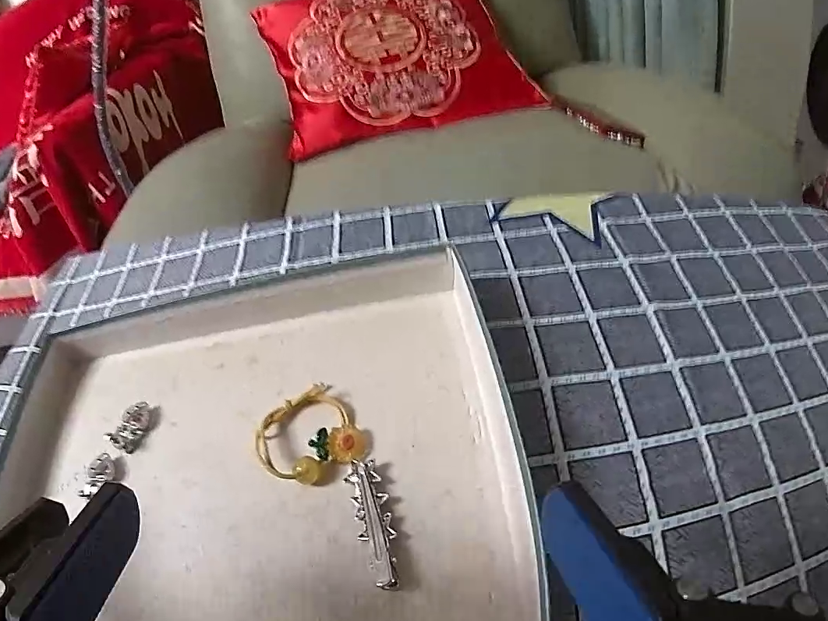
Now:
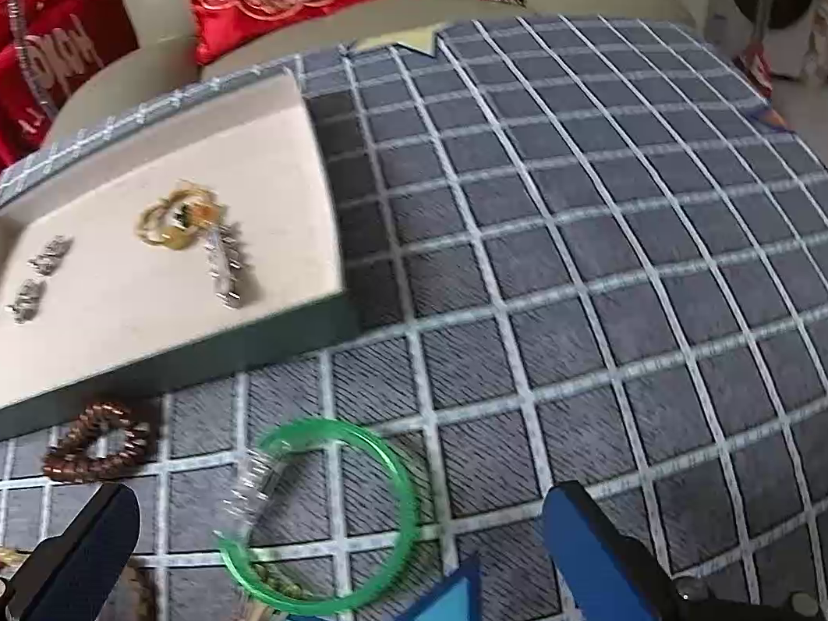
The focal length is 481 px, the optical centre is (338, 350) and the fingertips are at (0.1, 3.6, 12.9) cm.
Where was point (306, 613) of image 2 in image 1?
out of view
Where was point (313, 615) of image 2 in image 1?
out of view
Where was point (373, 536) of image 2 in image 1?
out of view
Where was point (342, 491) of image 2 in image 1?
out of view
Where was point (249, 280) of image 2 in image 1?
[407, 557]
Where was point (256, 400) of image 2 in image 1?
out of view
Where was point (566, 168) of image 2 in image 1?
[739, 431]
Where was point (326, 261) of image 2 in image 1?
[501, 549]
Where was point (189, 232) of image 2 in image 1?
[326, 464]
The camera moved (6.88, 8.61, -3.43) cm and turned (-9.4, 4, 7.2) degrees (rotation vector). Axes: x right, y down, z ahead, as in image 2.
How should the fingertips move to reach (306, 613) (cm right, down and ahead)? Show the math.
In image 1: out of view, so can't triangulate
Depth ~ 14.9 cm
Right of the camera ~ -1.1 cm
Down from the camera ~ 9.1 cm
Offset = (right, down, depth) - fingertips = (-1.1, 9.1, 14.9) - (0.1, 3.6, 12.9) = (-1.2, 5.5, 2.0) cm
Is that point where the fingertips would close? no
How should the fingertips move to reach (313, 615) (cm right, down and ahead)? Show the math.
In image 1: out of view, so can't triangulate
Depth ~ 14.9 cm
Right of the camera ~ -0.9 cm
Down from the camera ~ 9.2 cm
Offset = (right, down, depth) - fingertips = (-0.9, 9.2, 14.9) - (0.1, 3.6, 12.9) = (-1.0, 5.6, 2.0) cm
Is that point where the fingertips would close? no
